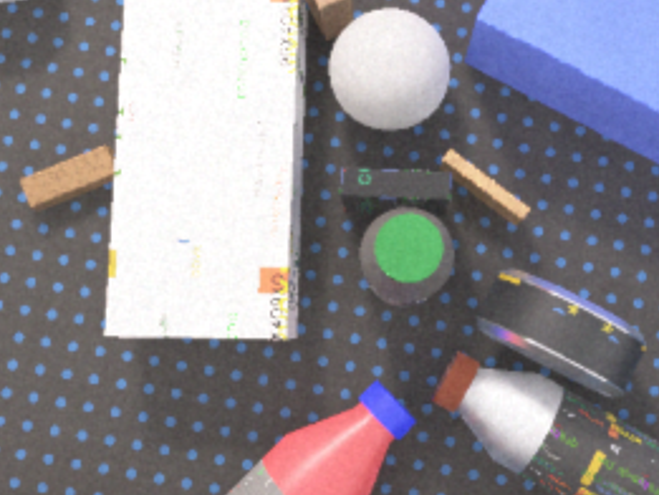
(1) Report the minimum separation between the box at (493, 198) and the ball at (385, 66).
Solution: 0.022 metres
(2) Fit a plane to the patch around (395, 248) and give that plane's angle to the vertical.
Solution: 90°
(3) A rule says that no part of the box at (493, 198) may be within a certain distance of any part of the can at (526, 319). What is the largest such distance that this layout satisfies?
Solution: 0.029 metres
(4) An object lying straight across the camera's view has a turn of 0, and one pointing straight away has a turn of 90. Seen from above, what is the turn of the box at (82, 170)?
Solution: 22°
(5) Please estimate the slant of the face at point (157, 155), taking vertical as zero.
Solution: 90°
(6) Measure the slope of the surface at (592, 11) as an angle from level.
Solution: 0°
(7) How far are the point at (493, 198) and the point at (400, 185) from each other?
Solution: 0.067 metres
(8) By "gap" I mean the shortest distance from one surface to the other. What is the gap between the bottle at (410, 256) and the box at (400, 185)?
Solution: 0.007 metres
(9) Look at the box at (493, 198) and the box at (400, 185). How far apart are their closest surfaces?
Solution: 0.009 metres
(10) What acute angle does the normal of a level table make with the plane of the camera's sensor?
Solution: 85°
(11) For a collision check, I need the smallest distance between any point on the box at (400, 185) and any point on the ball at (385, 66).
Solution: 0.029 metres
